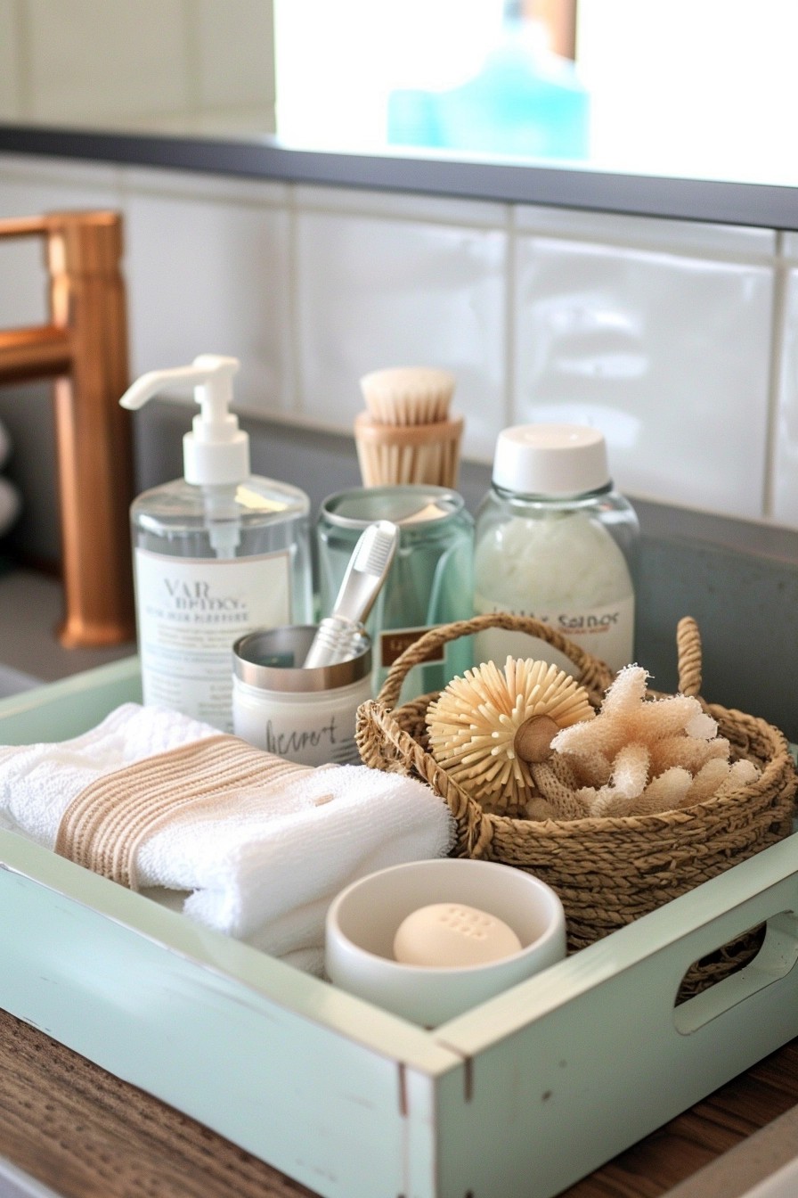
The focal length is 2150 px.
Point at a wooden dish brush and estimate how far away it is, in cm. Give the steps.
Location: (502, 726)
Opposite edges: (449, 774), (564, 671)
Apparent size = sqrt((564 - 449)**2 + (774 - 671)**2) = 154 px
True size ~ 6.4 cm
Distance = focal length * true size / apparent size = 2150 * 6.4 / 154 = 89.4 cm
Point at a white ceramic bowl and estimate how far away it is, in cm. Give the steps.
Location: (421, 888)
Opposite edges: (326, 953), (563, 916)
Apparent size = sqrt((563 - 326)**2 + (953 - 916)**2) = 240 px
True size ~ 9.2 cm
Distance = focal length * true size / apparent size = 2150 * 9.2 / 240 = 82.4 cm
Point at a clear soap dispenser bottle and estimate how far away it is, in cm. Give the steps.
Location: (213, 553)
Opposite edges: (206, 721), (216, 358)
Apparent size = sqrt((216 - 206)**2 + (721 - 358)**2) = 363 px
True size ~ 17.7 cm
Distance = focal length * true size / apparent size = 2150 * 17.7 / 363 = 104.8 cm
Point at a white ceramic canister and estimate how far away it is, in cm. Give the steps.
Location: (298, 696)
Opposite edges: (233, 644), (359, 755)
Apparent size = sqrt((359 - 233)**2 + (755 - 644)**2) = 168 px
True size ~ 7.5 cm
Distance = focal length * true size / apparent size = 2150 * 7.5 / 168 = 96.0 cm
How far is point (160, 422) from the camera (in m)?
1.368
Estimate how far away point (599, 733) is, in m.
0.874
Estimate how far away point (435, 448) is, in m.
1.059
